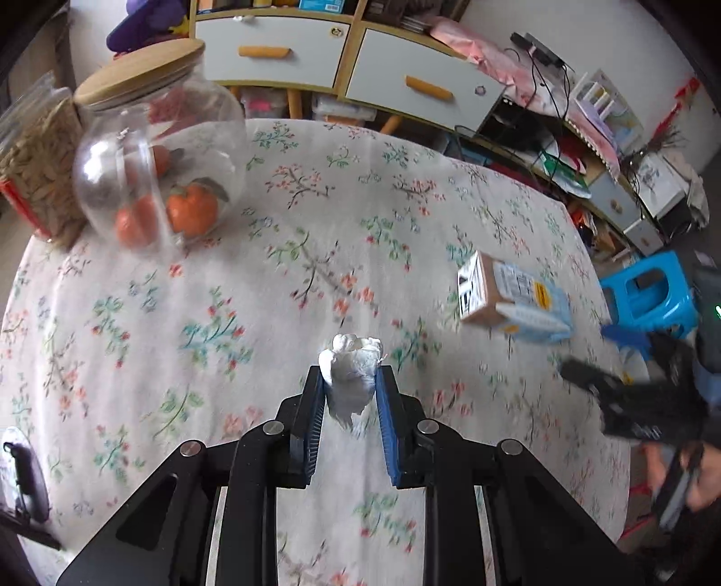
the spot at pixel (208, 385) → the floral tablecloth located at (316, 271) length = 4.0 inches.
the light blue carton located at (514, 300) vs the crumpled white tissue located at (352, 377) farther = The light blue carton.
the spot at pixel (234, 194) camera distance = 7.2 inches.
